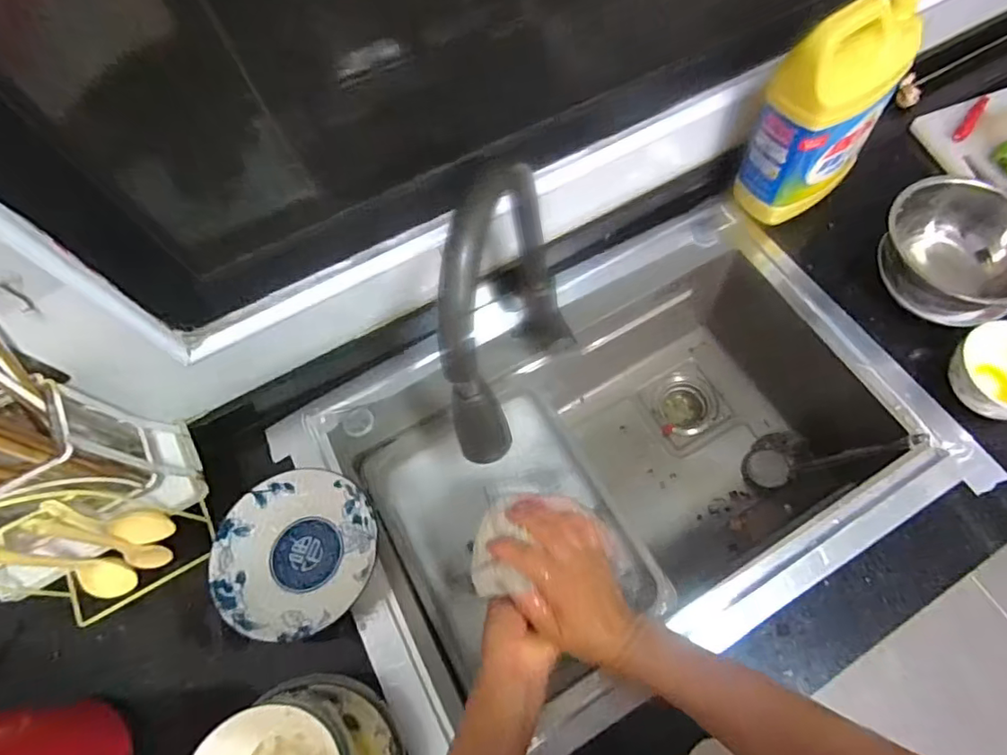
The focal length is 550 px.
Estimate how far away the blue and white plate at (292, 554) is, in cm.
61.0
